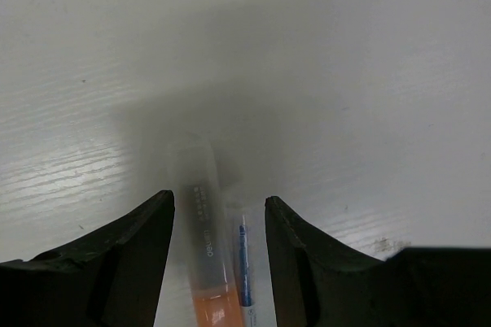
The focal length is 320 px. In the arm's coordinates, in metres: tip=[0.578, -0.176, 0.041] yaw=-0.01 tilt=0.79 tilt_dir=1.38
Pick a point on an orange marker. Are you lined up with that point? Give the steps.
Orange marker: at (200, 217)
Where the gripper would land if it went straight down: (214, 195)
Offset right in the image: about -0.007 m
Offset up in the image: about -0.010 m
Image right, in the arm's axes = (cos(yaw), sin(yaw)) = (cos(-0.01), sin(-0.01)) = (1.000, -0.010)
Image up, in the arm's axes = (-sin(yaw), cos(yaw)) = (0.010, 1.000)
Move = offset right * image right + offset up * image up = -0.007 * (1.000, -0.010) + (-0.010) * (0.010, 1.000) = (-0.007, -0.010) m
Target = tip + move = (0.578, -0.176) + (-0.007, -0.010) = (0.571, -0.186) m
Length of the move = sqrt((-0.007)^2 + (-0.010)^2) = 0.012 m
Lined up (within 0.02 m)? 0.012 < 0.02, so yes
